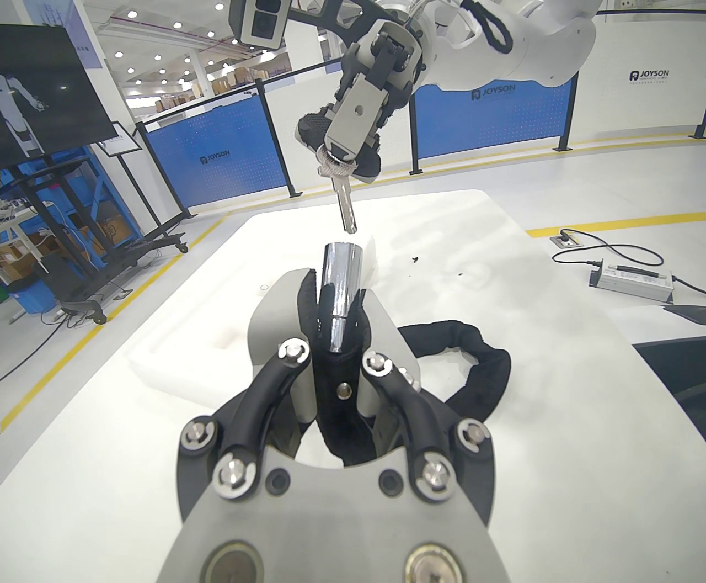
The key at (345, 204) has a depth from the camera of 6.3 inches.
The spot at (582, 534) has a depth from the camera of 5.3 inches.
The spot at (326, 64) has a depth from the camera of 94.2 inches.
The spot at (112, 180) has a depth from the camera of 101.1 inches.
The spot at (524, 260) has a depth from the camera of 14.3 inches.
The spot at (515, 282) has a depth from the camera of 13.0 inches.
